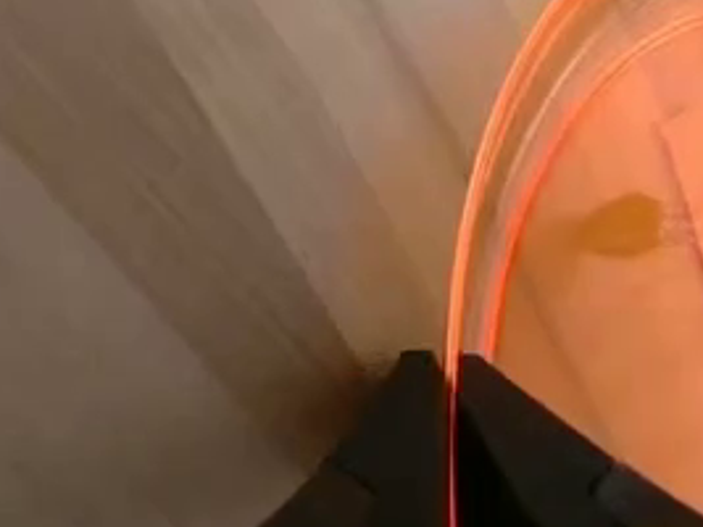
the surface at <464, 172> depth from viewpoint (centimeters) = 11.3
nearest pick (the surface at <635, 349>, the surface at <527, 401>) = surface at <527, 401>
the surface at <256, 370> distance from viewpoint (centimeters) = 10.1
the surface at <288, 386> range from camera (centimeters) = 10.3
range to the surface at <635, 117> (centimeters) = 12.8
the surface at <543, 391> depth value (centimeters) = 12.0
